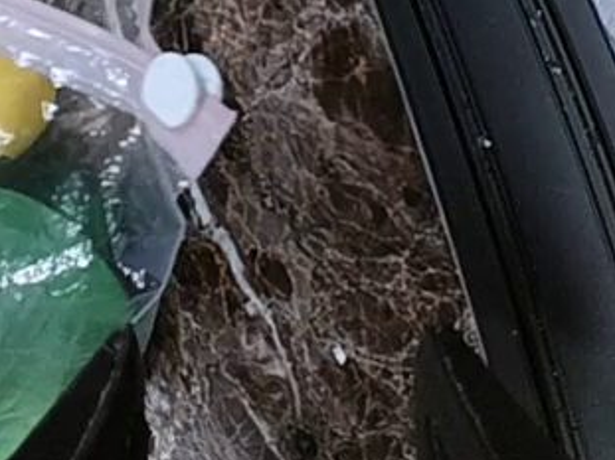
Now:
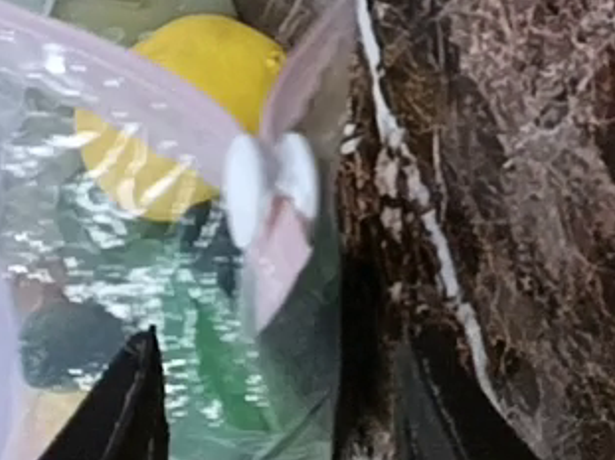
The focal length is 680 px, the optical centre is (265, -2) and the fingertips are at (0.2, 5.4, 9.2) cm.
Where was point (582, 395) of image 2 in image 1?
[326, 275]
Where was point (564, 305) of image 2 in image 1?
[301, 211]
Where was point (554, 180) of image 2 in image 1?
[284, 124]
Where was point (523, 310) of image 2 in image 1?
[268, 222]
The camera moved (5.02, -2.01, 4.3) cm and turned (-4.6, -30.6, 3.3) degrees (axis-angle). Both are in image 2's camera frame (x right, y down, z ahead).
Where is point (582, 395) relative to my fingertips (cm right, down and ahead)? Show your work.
In image 1: (326, 275)
Lens distortion: too large to triangulate
Depth by eye ≈ 11.5 cm
Right of the camera ≈ 6.7 cm
Down from the camera ≈ 8.4 cm
Offset = (right, down, depth) - fingertips = (6.7, 8.4, 11.5) - (0.2, 5.4, 9.2) = (6.5, 3.0, 2.3) cm
Between the fingers? no
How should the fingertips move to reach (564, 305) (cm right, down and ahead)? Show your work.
In image 1: (301, 211)
Lens distortion: too large to triangulate
Depth by eye ≈ 12.6 cm
Right of the camera ≈ 6.4 cm
Down from the camera ≈ 6.6 cm
Offset = (right, down, depth) - fingertips = (6.4, 6.6, 12.6) - (0.2, 5.4, 9.2) = (6.2, 1.2, 3.4) cm
Between the fingers? no
